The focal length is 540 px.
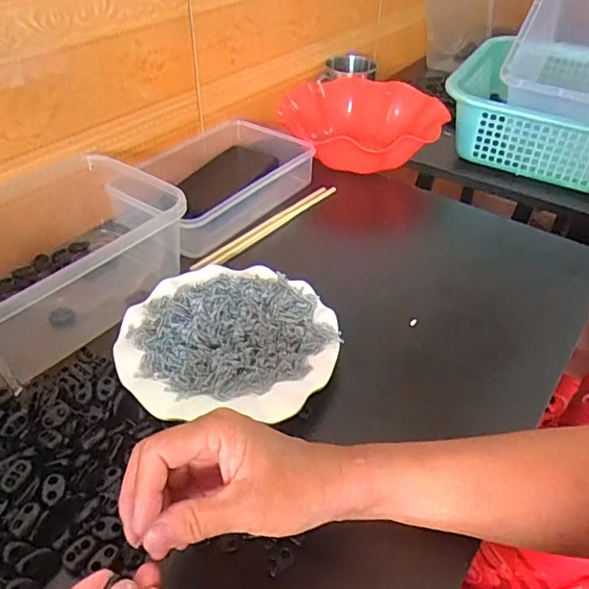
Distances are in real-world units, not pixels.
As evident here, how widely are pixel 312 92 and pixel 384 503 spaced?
0.679 meters

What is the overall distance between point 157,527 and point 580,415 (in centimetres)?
63.3

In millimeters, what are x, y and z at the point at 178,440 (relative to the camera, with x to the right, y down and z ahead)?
(-62, 78, 289)

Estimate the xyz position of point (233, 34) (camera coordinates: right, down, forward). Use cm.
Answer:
(-7.9, -34.1, 70.8)

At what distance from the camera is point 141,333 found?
1.537 ft

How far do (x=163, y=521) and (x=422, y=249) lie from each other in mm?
506

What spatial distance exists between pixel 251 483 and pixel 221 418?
39 mm

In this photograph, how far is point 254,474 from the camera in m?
0.289

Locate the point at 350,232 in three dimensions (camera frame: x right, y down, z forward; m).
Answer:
(0.074, -0.083, 0.717)

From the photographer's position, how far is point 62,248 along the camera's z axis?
0.589 m

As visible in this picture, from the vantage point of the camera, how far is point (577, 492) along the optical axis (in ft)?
1.060

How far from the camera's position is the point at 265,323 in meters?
0.473

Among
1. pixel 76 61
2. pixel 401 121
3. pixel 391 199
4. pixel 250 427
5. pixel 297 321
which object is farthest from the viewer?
pixel 401 121

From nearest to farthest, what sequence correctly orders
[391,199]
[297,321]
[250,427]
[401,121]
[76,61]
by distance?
[250,427] < [297,321] < [76,61] < [391,199] < [401,121]

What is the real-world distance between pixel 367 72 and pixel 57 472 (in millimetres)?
747

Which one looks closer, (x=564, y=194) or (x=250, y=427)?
(x=250, y=427)

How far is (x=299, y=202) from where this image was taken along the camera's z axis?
0.679 m

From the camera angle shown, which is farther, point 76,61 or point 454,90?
point 454,90

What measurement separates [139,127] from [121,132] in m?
0.027

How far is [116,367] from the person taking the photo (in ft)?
1.438

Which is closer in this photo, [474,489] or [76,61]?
[474,489]

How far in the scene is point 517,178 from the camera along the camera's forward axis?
729mm

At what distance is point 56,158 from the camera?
1.837ft
